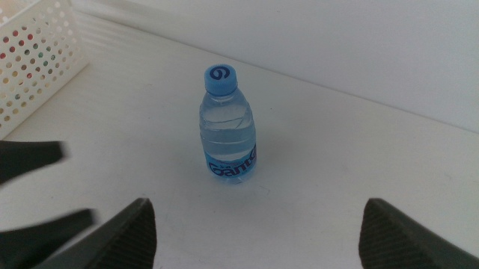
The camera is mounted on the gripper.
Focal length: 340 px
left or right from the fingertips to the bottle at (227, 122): left
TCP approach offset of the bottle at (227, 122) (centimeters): 24
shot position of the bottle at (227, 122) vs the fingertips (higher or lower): higher
